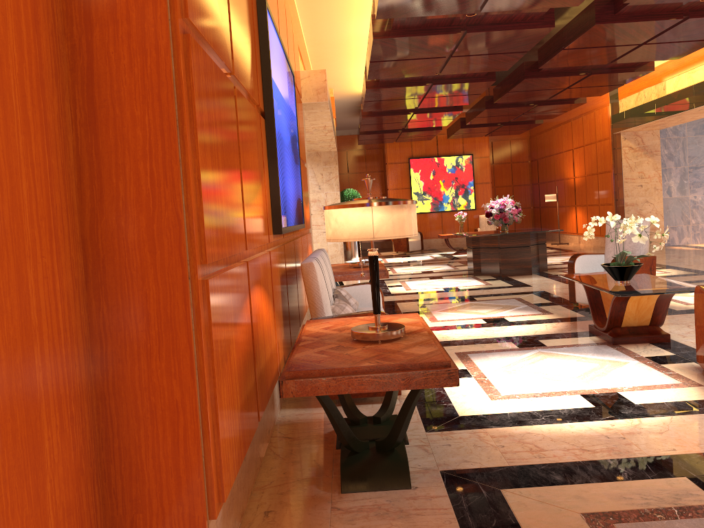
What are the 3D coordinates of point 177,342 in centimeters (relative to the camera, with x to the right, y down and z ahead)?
(-55, 32, 193)

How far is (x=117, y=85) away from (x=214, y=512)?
140 cm

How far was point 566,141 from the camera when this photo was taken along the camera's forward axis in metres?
17.6

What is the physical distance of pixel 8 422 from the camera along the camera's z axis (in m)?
1.46

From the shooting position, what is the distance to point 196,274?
196 cm

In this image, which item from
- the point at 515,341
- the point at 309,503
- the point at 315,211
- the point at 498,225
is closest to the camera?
the point at 309,503

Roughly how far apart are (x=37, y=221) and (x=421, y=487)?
76.0 inches

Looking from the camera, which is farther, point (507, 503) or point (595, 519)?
point (507, 503)

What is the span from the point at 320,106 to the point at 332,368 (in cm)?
632

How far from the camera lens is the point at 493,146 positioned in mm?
21078

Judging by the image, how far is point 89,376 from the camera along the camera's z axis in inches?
75.4

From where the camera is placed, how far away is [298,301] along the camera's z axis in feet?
16.9

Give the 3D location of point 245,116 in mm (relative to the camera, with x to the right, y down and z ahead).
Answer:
(-524, -608, 3008)

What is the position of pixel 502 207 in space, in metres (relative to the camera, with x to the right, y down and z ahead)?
(2.64, -0.57, 10.70)

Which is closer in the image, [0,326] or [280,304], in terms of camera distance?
[0,326]

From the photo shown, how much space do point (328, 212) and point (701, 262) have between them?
9.82m

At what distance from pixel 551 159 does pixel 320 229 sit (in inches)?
343

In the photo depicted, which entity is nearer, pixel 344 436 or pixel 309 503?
pixel 309 503

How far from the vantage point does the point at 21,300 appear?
5.09ft

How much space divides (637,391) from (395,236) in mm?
2122

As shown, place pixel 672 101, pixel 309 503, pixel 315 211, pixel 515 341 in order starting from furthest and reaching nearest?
pixel 315 211 → pixel 672 101 → pixel 515 341 → pixel 309 503

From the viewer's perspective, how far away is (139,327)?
1.93 metres

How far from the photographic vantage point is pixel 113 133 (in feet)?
6.25
